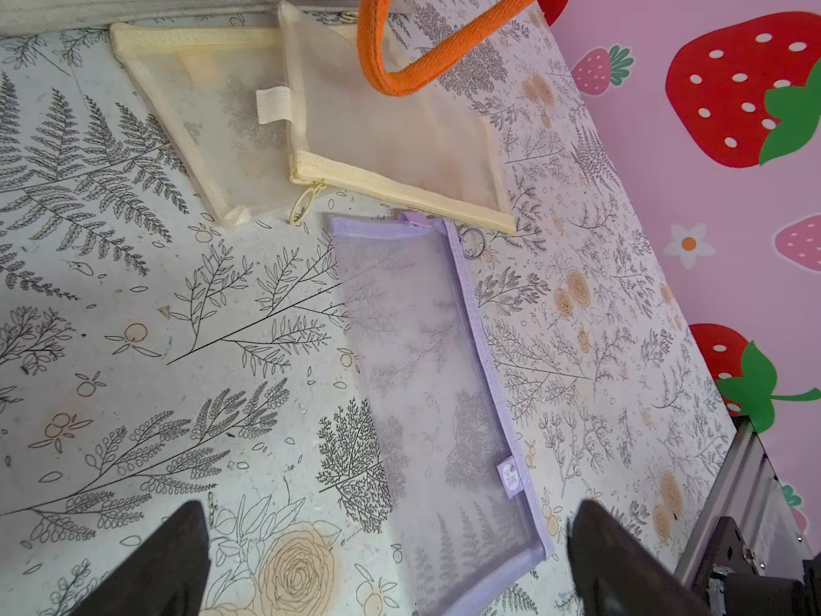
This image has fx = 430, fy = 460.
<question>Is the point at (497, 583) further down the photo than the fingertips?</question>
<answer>yes</answer>
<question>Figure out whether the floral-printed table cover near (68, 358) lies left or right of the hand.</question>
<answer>left</answer>
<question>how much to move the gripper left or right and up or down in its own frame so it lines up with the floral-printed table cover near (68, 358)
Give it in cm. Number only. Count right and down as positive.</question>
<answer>[-13.4, 2.2]</answer>
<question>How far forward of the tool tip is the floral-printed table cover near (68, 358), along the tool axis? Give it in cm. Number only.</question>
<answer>8.0</answer>
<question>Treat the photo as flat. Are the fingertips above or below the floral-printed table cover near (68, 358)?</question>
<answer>below</answer>
